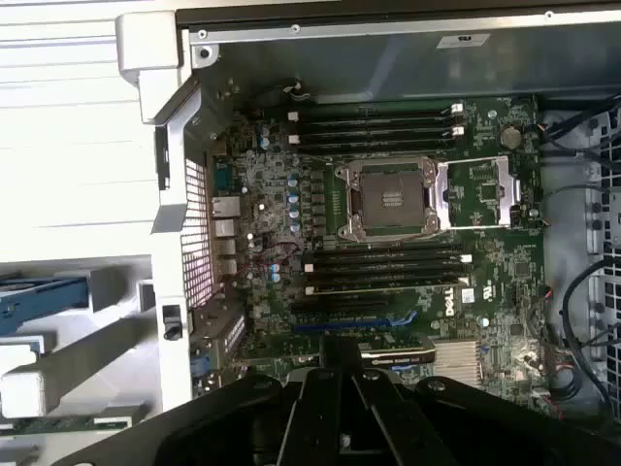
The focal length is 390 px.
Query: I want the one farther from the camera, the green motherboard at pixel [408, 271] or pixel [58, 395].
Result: It's the green motherboard at pixel [408, 271].
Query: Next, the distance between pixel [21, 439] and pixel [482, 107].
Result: I get 0.548 metres.
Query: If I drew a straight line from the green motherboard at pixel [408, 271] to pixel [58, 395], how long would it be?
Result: It comes to 0.287 metres.
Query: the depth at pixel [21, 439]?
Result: About 0.374 metres.
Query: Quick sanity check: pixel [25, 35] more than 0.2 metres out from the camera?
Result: yes
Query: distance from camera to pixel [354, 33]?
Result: Roughly 0.205 metres from the viewpoint.
